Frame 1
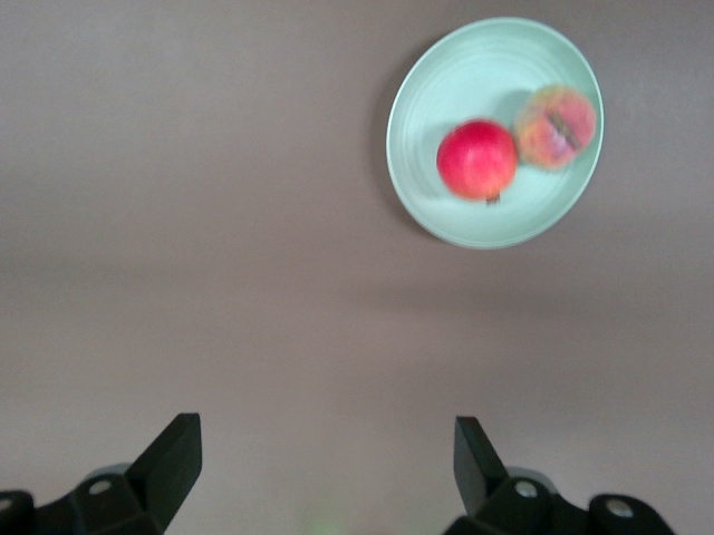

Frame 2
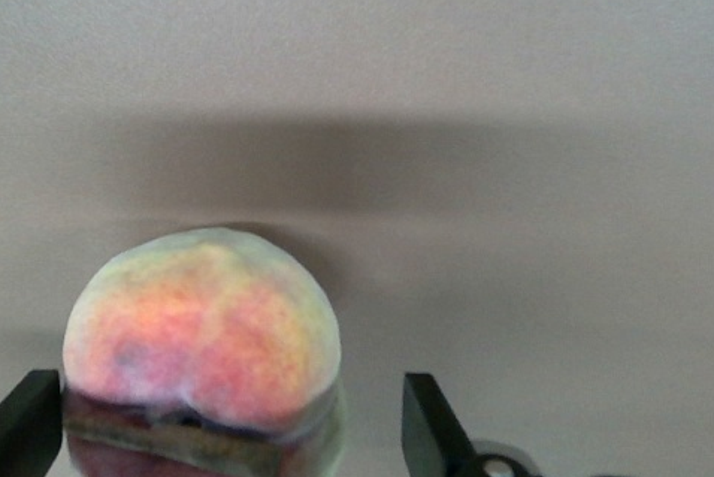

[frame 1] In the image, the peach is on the right.
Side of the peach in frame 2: left.
